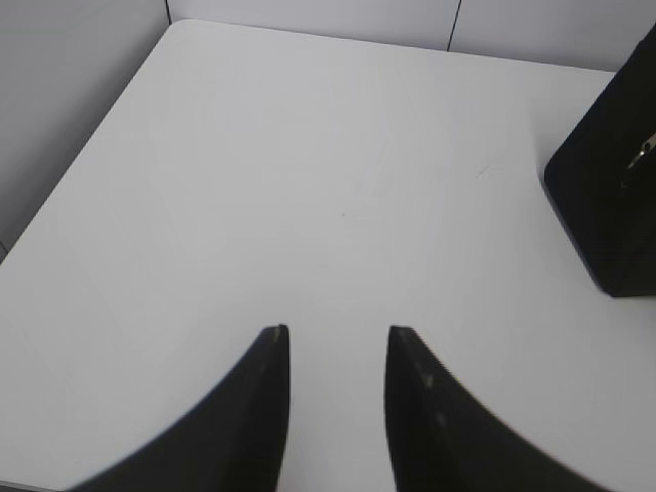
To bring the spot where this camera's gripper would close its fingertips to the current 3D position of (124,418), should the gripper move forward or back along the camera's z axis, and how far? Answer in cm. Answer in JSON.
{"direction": "forward", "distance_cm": 21.3}

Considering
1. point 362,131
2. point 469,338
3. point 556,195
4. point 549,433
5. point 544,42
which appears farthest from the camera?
point 544,42

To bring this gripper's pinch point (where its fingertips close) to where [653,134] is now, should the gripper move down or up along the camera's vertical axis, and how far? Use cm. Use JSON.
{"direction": "up", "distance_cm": 10.3}

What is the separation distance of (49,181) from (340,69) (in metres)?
0.353

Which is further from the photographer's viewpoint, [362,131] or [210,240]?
[362,131]

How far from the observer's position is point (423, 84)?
62.0 centimetres

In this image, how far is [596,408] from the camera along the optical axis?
0.358m

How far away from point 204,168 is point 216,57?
8.06 inches

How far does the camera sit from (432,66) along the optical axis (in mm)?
650

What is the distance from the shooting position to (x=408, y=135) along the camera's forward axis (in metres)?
0.551

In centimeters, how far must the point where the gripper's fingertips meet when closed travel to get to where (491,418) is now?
4.6

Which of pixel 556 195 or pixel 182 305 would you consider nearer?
pixel 182 305

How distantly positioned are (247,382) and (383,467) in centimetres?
26.9

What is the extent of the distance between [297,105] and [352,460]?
1.269ft

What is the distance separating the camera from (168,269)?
413mm

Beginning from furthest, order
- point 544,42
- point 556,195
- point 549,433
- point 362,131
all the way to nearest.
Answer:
point 544,42 > point 362,131 > point 556,195 > point 549,433

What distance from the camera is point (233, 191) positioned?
0.477 metres

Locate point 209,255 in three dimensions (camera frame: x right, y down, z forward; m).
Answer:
(-0.100, 0.022, 0.425)

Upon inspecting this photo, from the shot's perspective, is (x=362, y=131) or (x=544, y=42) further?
(x=544, y=42)

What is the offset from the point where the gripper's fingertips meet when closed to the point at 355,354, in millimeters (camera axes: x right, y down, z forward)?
(17, 57, 254)

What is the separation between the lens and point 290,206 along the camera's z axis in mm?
469

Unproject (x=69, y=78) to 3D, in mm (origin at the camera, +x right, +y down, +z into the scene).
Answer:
(-264, -154, 520)

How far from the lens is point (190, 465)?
66mm

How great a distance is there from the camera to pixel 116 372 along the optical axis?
35.3 centimetres

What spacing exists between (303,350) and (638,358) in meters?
0.254

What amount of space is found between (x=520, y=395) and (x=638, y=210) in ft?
0.536

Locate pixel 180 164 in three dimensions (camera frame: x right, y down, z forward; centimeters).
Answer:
(-14.4, -6.3, 49.6)
